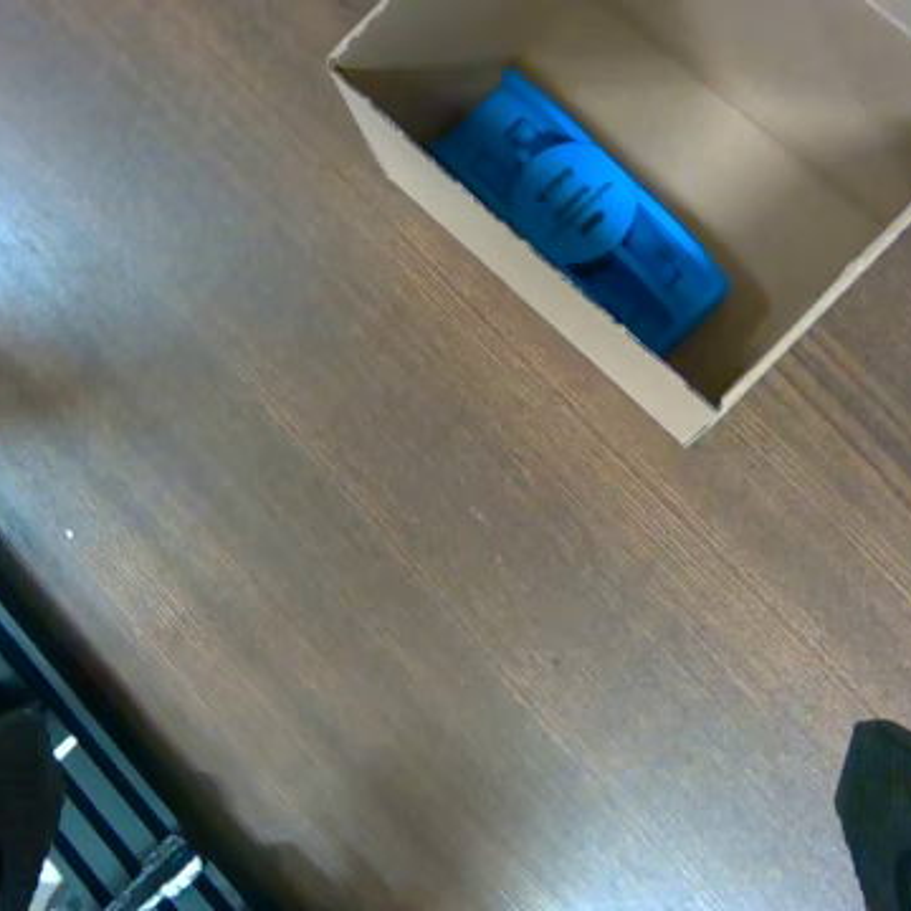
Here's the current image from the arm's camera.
<question>Sideways adjustment for the box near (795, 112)?</question>
<answer>Right 6 inches</answer>
<question>The box relative to the end effector axis, up/down, as seen from the wrist camera?</question>
<answer>Up 2 inches</answer>
<question>tcp to the box along the approach axis, how far</question>
<answer>12 inches</answer>
